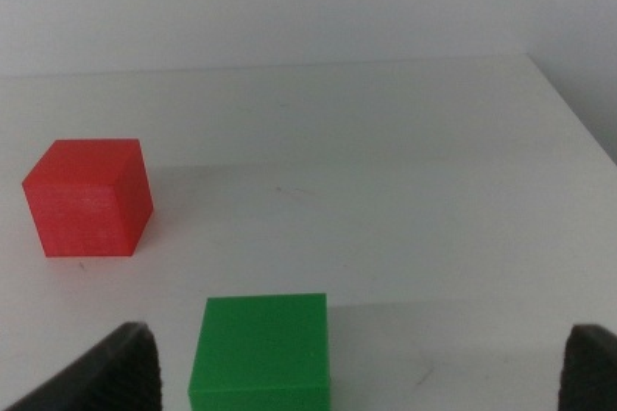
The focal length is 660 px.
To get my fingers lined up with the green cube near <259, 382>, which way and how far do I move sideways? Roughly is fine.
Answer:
left: 3 centimeters
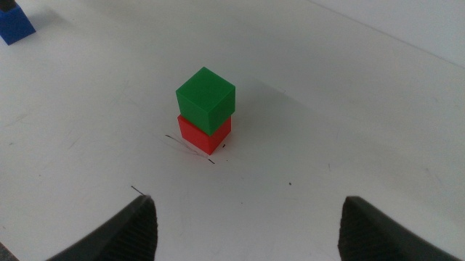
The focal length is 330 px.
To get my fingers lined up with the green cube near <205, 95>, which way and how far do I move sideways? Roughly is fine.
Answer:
left: 4 centimeters
